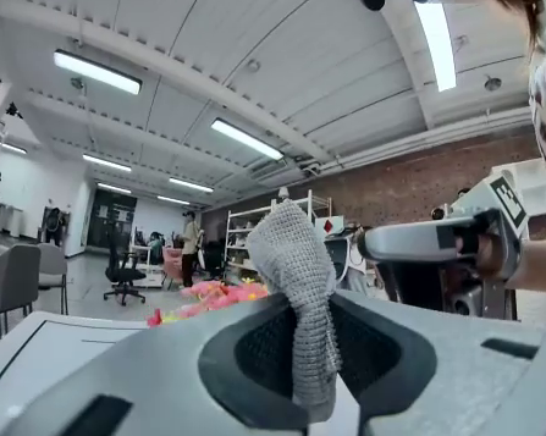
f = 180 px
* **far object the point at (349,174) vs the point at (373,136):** the point at (349,174)
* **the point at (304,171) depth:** 3.76m
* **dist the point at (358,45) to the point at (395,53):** 0.42m
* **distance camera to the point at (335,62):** 1.55m
